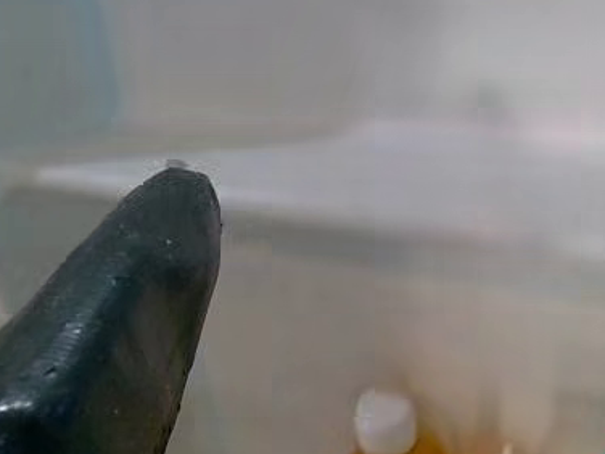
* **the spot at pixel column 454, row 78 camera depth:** 242 mm
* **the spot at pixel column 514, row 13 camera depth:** 221 mm
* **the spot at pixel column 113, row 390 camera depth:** 67 mm
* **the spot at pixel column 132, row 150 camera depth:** 297 mm
